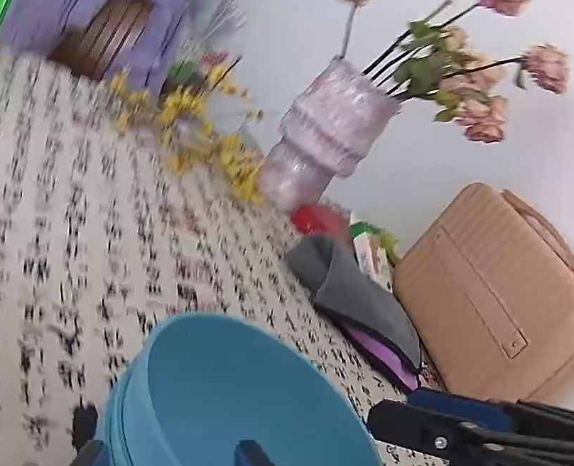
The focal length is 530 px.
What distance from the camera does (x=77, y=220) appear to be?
45.0 centimetres

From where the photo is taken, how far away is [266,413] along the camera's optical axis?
29.1 centimetres

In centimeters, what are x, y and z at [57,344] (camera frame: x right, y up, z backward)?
(-15.1, -7.2, -32.0)

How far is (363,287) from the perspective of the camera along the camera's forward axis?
1.997 ft

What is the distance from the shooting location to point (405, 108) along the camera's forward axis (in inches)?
47.71

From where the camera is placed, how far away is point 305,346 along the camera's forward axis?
0.53 meters

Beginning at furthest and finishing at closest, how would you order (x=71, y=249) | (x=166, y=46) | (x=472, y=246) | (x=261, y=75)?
(x=261, y=75) → (x=166, y=46) → (x=472, y=246) → (x=71, y=249)

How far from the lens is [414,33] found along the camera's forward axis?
2.055 ft

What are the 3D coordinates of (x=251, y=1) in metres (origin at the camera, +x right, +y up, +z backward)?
(-0.115, 1.051, -2.241)

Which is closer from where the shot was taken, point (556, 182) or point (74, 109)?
point (74, 109)

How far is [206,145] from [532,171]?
1.855 feet

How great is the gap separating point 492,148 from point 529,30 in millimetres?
287

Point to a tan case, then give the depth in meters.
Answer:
(499, 297), 0.656 meters

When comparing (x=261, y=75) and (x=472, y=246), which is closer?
(x=472, y=246)

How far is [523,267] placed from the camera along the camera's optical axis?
64.7 centimetres

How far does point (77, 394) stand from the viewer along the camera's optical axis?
0.30 meters

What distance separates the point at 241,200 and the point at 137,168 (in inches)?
6.71

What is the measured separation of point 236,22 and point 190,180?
181.2cm
